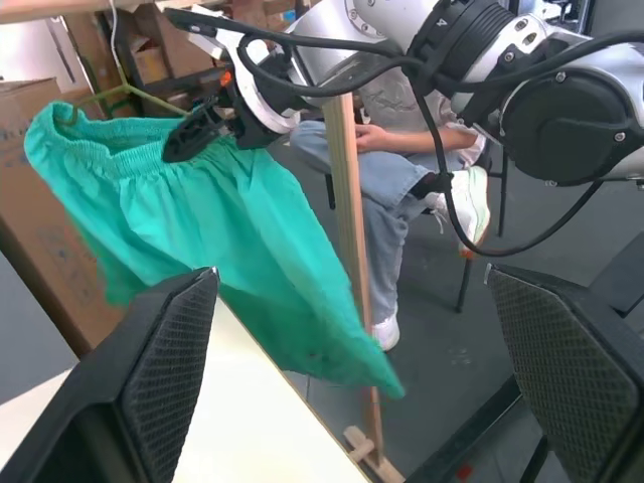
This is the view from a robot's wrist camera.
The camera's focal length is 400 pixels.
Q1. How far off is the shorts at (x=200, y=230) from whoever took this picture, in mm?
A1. Maybe 385 mm.

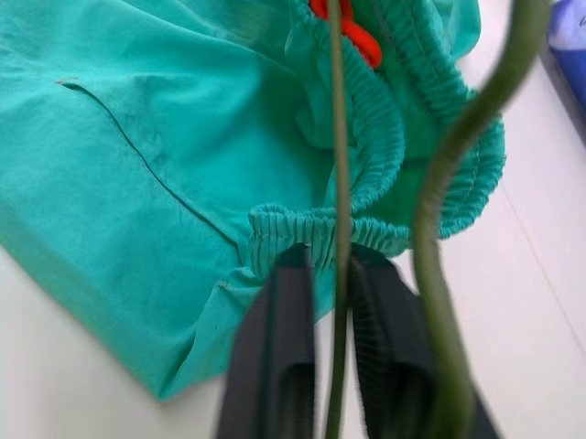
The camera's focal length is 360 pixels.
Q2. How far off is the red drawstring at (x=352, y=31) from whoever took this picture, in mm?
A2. Maybe 116 mm.

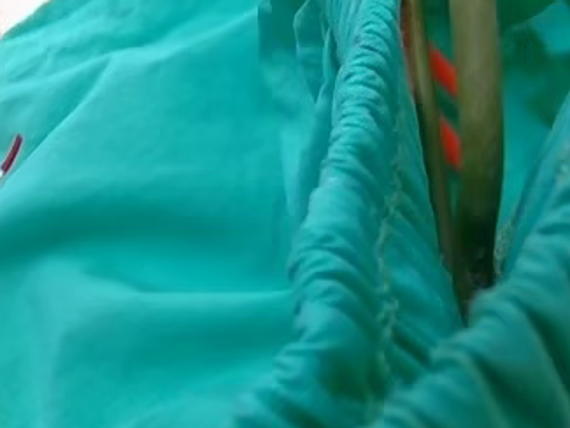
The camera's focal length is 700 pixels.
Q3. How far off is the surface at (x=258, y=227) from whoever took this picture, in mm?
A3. Maybe 155 mm.

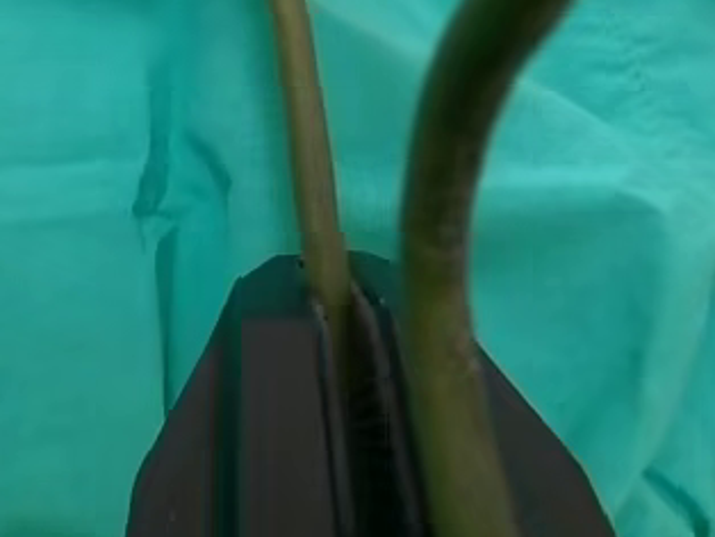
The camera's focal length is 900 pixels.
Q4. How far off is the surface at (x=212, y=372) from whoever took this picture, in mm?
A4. Maybe 73 mm.

